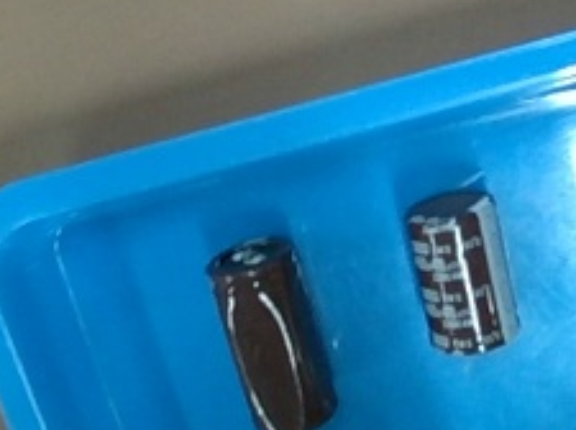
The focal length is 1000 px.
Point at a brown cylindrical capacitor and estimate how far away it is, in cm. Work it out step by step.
Pixel: (257, 280)
Edges: (231, 351), (314, 326)
Size in pixels = √((314 - 231)² + (351 - 326)²) = 87 px
True size ≈ 2.8 cm
Depth = focal length × true size / size in pixels = 1000 × 2.8 / 87 = 32.2 cm
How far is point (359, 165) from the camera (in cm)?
33.4
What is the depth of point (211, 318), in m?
0.351
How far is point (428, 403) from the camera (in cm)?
35.3
